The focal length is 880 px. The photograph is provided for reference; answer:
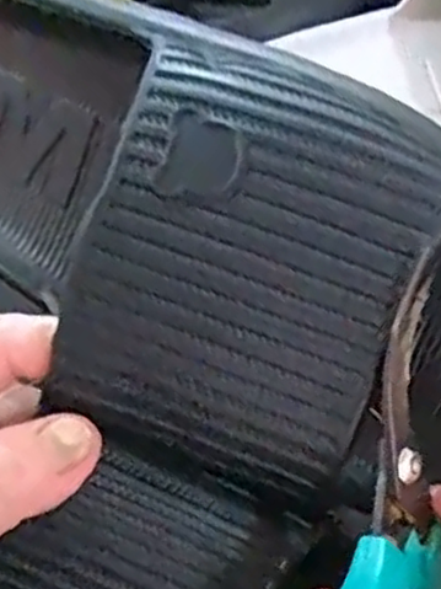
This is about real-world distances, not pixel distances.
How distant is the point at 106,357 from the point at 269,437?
0.05m

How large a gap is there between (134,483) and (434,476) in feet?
0.27

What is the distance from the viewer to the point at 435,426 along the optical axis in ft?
0.75

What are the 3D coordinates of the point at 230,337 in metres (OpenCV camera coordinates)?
(0.003, 0.011, 0.221)

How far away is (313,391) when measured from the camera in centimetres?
22.3

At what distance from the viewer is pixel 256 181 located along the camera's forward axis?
220 millimetres

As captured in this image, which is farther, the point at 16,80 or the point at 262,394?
the point at 16,80

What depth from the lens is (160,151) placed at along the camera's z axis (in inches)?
8.88

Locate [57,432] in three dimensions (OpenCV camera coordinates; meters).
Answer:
(-0.041, 0.035, 0.227)

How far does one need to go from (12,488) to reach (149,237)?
0.07 meters

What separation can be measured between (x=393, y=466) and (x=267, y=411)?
0.04m

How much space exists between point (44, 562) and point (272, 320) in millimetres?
94

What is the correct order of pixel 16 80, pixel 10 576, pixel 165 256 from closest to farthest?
pixel 165 256 < pixel 10 576 < pixel 16 80

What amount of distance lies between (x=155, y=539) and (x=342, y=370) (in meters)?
0.07

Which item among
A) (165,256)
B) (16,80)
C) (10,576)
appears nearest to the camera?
(165,256)

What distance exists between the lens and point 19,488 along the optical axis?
0.22m

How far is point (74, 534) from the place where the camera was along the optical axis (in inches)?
9.46

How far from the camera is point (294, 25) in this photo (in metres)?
0.48

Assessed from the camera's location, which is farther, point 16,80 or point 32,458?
point 16,80

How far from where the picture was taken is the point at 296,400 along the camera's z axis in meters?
0.23

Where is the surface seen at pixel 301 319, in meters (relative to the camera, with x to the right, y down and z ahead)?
(0.020, 0.006, 0.220)

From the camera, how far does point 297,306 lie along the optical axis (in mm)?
220
